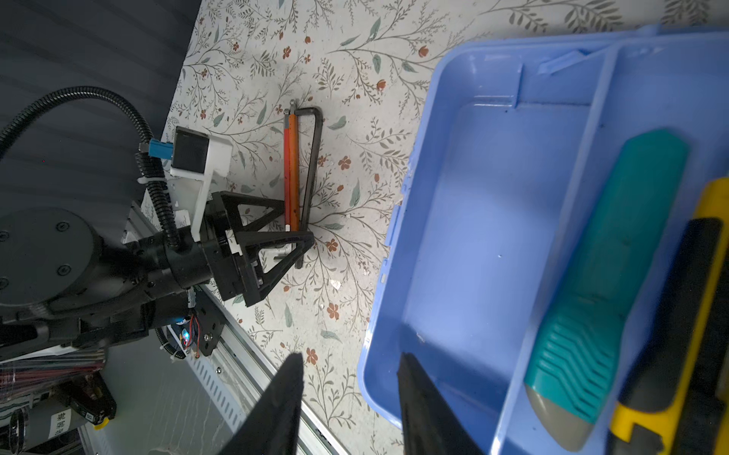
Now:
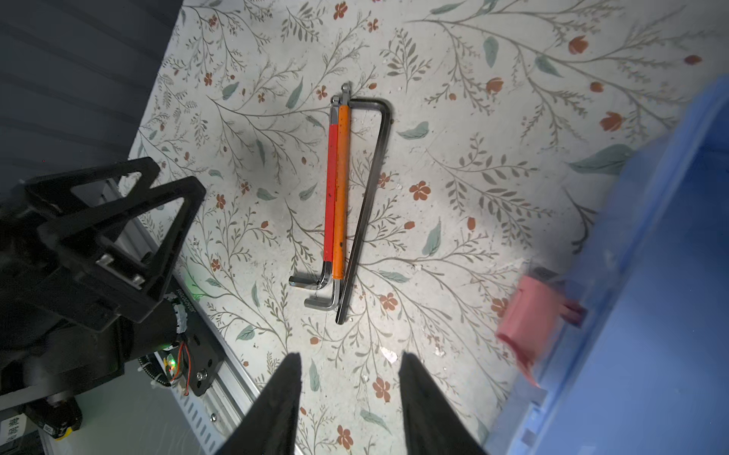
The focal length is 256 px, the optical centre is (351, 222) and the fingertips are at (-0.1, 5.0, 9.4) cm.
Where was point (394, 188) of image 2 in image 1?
[329, 164]
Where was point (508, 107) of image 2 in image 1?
[390, 96]
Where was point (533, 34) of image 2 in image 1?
[398, 49]
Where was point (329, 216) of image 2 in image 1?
[287, 193]
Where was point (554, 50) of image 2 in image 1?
[411, 57]
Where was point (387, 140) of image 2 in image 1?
[321, 133]
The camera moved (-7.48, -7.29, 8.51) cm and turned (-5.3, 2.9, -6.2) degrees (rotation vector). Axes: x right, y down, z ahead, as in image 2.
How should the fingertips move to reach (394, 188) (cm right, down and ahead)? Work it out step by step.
In image 1: (329, 164)
Lens distortion: small
Without the rotation = (329, 164) rotated by (5.3, -2.9, 6.2) degrees = (323, 135)
Disparity in x = 323 − 394 = -71 px
Pixels from centre = 323 − 351 = -28 px
Depth = (focal length × move right − pixels from centre × move ahead) ÷ disparity = (256 × (-7.48) − (-28) × 8.51) ÷ (-71) = (-1914.88 − (-238.28)) ÷ (-71) = -1676.6 ÷ (-71) = 23.6 cm
Right of the camera ≈ 3.9 cm
Down from the camera ≈ -2.9 cm
From the fingertips = (right, down, depth) − fingertips = (3.9, -2.9, 23.6) − (-0.1, 5.0, 9.4) = (4.0, -7.9, 14.2) cm
Between the fingers? no
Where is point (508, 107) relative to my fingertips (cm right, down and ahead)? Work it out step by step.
In image 1: (390, 96)
Lens distortion: small
Without the rotation = (390, 96) rotated by (5.3, -2.9, 6.2) degrees = (394, 71)
Disparity in x = 394 − 508 = -114 px
Pixels from centre = 394 − 351 = 43 px
Depth = (focal length × move right − pixels from centre × move ahead) ÷ disparity = (256 × (-7.48) − 43 × 8.51) ÷ (-114) = (-1914.88 − 365.93) ÷ (-114) = -2280.81 ÷ (-114) = 20.0 cm
Right of the camera ≈ 12.3 cm
Down from the camera ≈ -8.5 cm
From the fingertips = (right, down, depth) − fingertips = (12.3, -8.5, 20.0) − (-0.1, 5.0, 9.4) = (12.4, -13.5, 10.6) cm
Between the fingers? no
